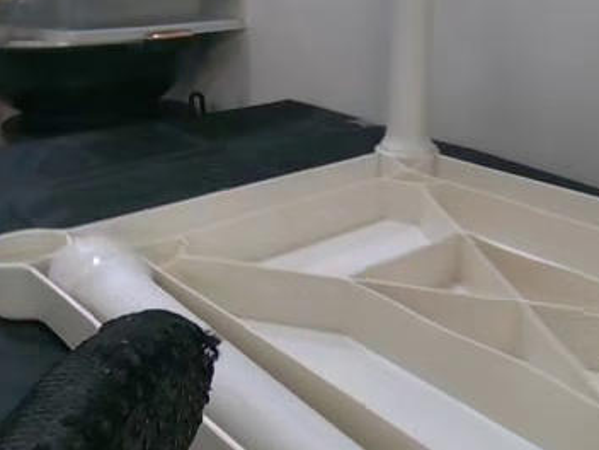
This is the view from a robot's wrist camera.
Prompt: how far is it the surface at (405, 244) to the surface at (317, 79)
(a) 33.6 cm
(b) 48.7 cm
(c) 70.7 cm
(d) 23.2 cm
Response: (b)

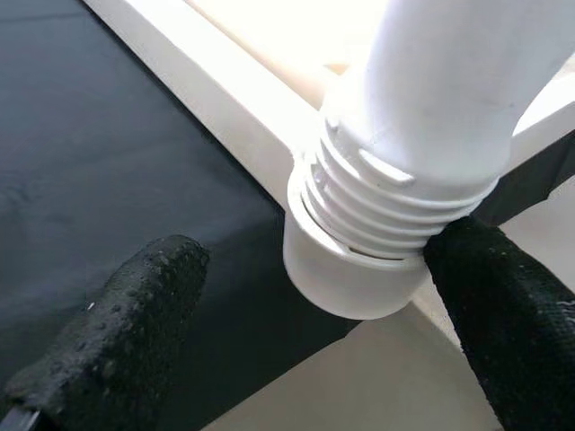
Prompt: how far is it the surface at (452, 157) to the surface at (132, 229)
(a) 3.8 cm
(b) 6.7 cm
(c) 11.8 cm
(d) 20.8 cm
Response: (c)

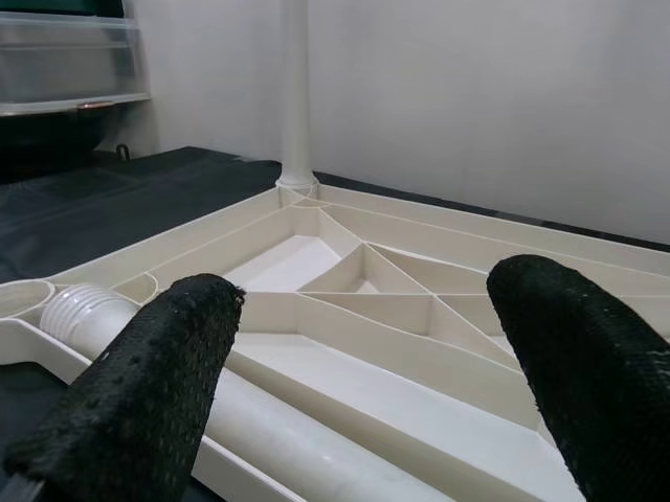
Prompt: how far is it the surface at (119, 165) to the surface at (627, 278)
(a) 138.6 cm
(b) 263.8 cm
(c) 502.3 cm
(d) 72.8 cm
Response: (d)

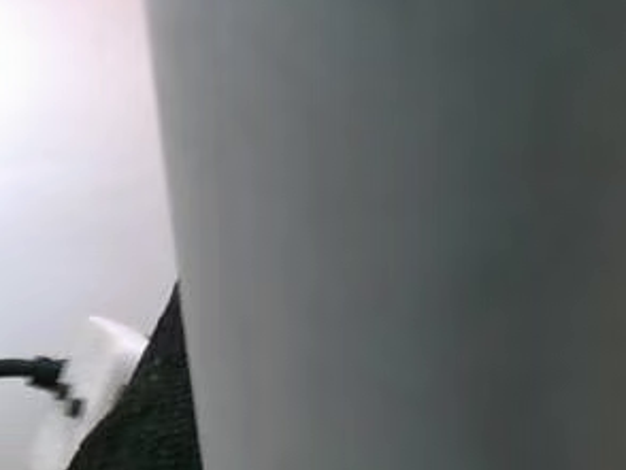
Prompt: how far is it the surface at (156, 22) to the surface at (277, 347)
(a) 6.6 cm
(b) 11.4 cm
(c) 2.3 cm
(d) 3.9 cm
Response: (c)

